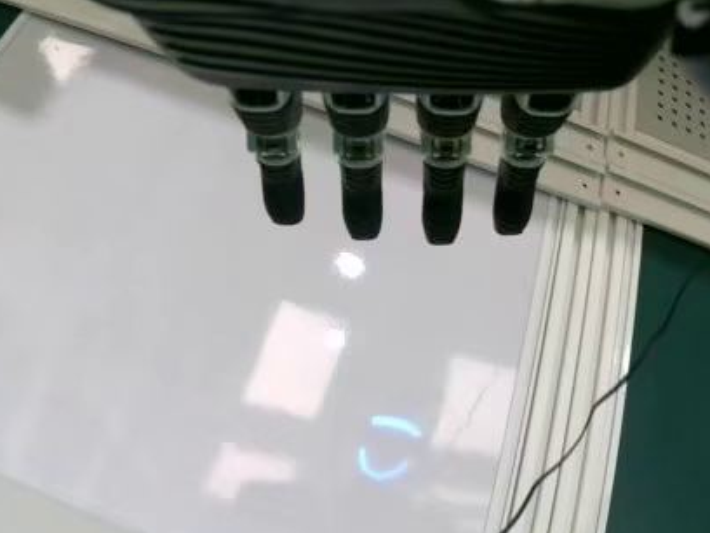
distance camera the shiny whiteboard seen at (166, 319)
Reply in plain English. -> 53.6 centimetres from the camera.
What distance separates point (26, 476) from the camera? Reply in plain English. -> It's 46.0 centimetres away.
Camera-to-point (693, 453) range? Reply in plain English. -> Estimated at 54.9 centimetres.
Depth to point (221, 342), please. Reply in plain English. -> Approximately 53.6 centimetres.
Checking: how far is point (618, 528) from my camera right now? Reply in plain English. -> Maybe 51.4 centimetres.
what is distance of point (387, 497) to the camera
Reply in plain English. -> That's 50.2 centimetres.
